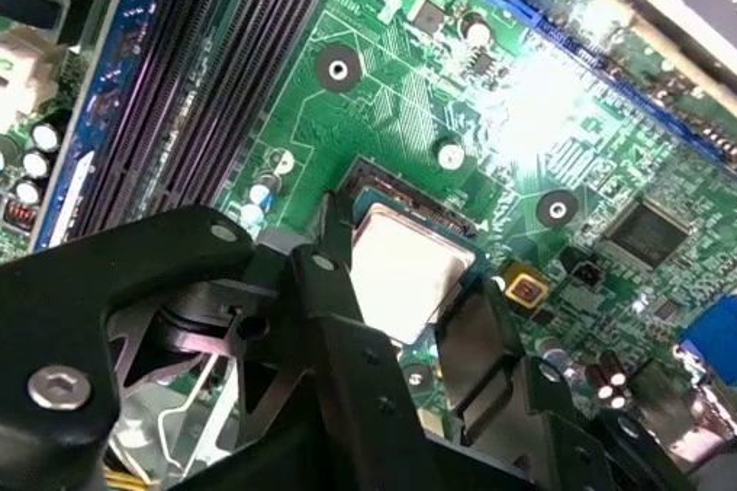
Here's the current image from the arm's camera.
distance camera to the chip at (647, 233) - 17 centimeters.
